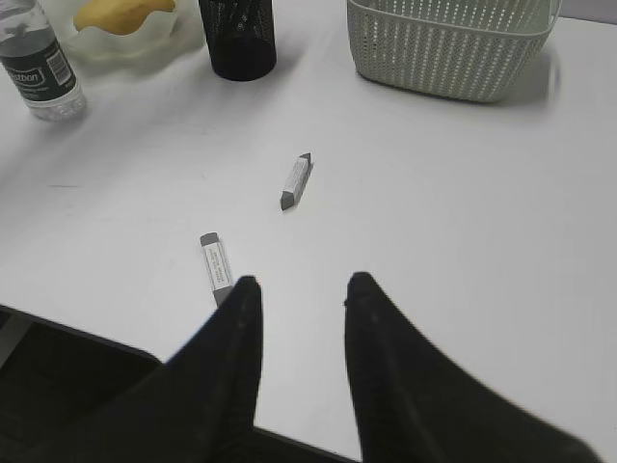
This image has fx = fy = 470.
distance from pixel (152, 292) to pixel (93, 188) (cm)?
Close to 12.9 centimetres.
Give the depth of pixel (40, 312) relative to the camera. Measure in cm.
35.7 centimetres.
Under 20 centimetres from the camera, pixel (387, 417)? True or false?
true
